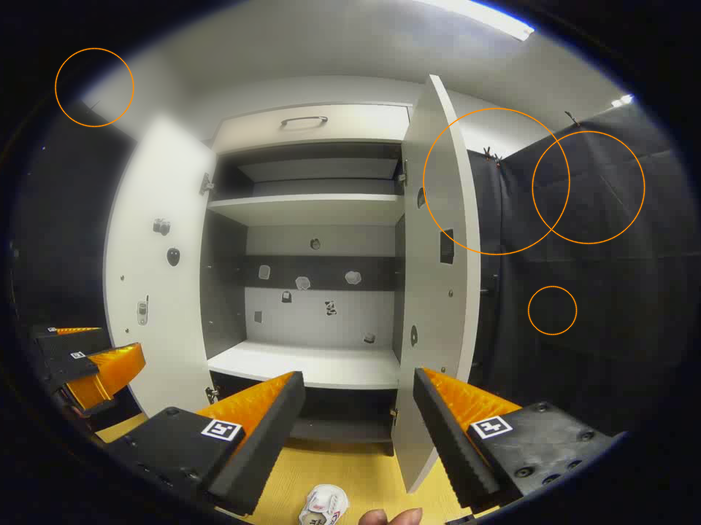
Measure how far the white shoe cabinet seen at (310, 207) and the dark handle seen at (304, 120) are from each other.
approx. 0.259 m
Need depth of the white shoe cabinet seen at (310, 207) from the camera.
approx. 0.547 m
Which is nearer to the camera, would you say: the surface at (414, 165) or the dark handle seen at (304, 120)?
the surface at (414, 165)
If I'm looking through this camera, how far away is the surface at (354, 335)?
approx. 0.721 m
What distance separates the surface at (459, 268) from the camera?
approx. 0.214 m
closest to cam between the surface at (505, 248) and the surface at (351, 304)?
the surface at (351, 304)
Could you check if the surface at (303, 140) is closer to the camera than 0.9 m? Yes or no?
yes
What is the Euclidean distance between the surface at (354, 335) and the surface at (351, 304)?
approx. 0.118 m
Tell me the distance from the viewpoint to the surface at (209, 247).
approx. 0.520 m
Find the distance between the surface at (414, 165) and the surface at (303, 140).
approx. 0.264 m
